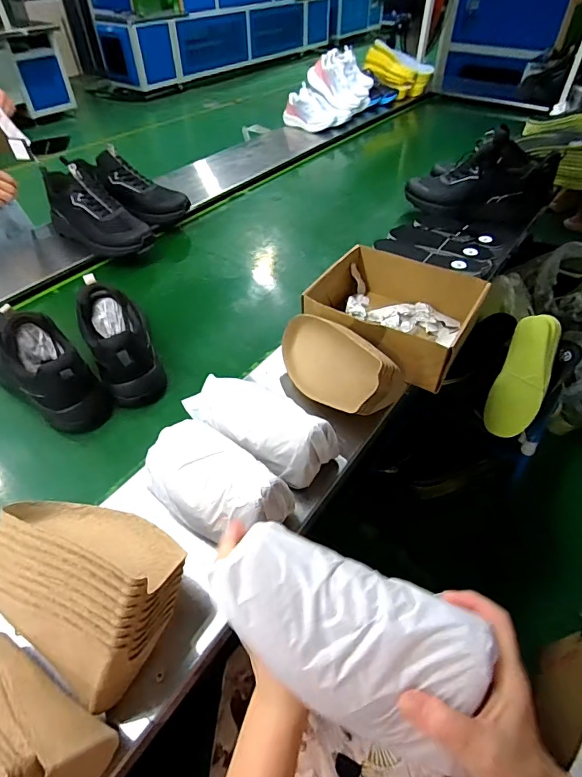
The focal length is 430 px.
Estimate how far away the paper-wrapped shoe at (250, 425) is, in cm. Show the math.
Opposite edges: (207, 376), (329, 463)
Real size parallel to the image plane ≈ 20.9 cm
Size in the image = √((329 − 207)² + (463 − 376)²) = 150 px
Distance from the camera = focal length × real size ÷ size in the image = 430 × 20.9 ÷ 150 = 59.9 cm
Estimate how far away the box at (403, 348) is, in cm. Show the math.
Opposite edges: (312, 282), (454, 360)
Real size parallel to the image plane ≈ 29.4 cm
Size in the image = √((454 − 312)² + (360 − 282)²) = 162 px
Distance from the camera = focal length × real size ÷ size in the image = 430 × 29.4 ÷ 162 = 78.0 cm
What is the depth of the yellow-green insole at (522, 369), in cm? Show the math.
Opposite edges: (549, 315), (499, 437)
Real size parallel to the image plane ≈ 29.9 cm
Size in the image = √((549 − 499)² + (437 − 315)²) = 132 px
Distance from the camera = focal length × real size ÷ size in the image = 430 × 29.9 ÷ 132 = 97.4 cm
